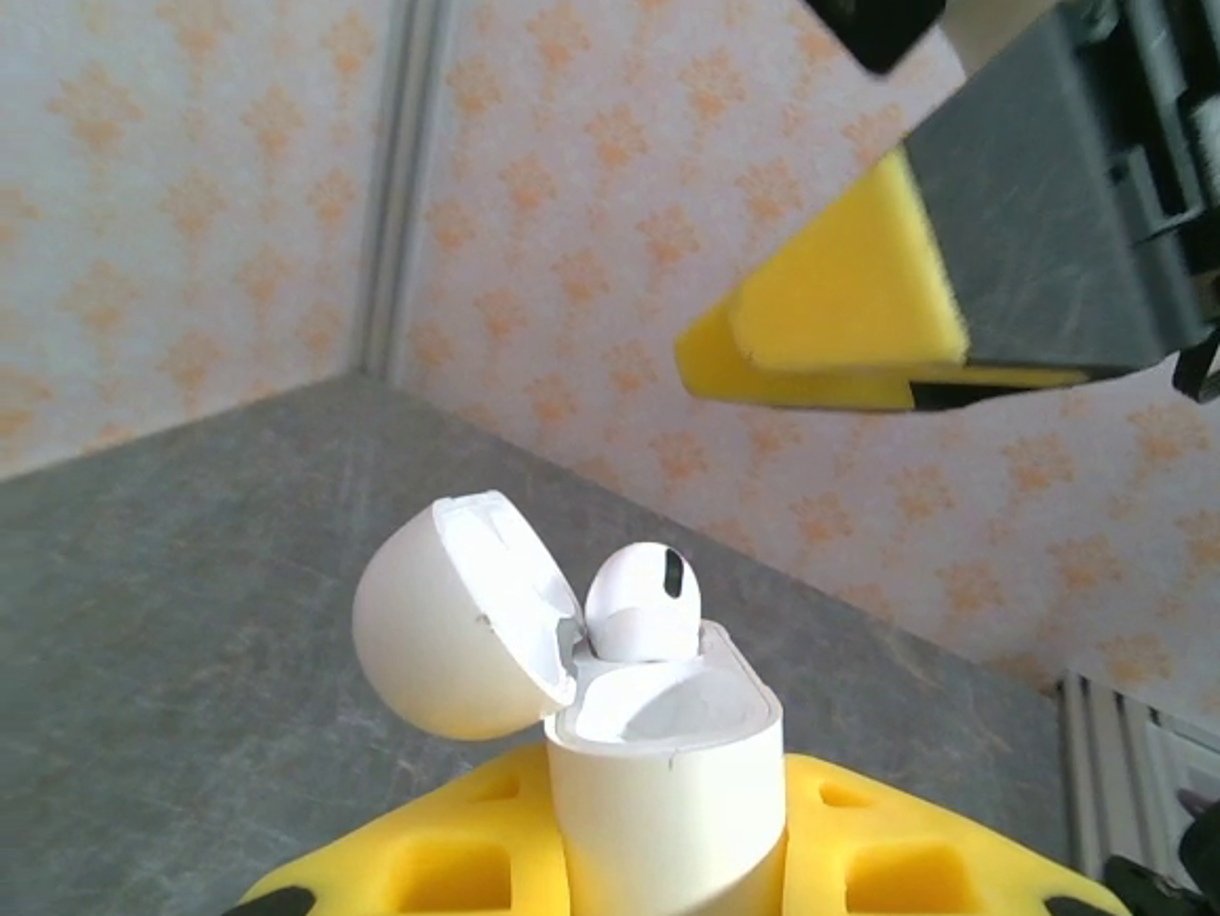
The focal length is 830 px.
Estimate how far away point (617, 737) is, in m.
0.071
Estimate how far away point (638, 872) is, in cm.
6.6
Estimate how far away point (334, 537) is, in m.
0.579
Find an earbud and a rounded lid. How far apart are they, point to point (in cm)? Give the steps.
Earbud: pixel (644, 606), depth ≈ 9.1 cm
Rounded lid: pixel (467, 613), depth ≈ 6.4 cm
Difference across the image ≈ 1.3 cm
Depth difference = 9.1 - 6.4 = 2.7 cm
Distance = sqrt(difference across the image^2 + depth difference^2) = sqrt(1.3^2 + 2.7^2) = 3.0 cm
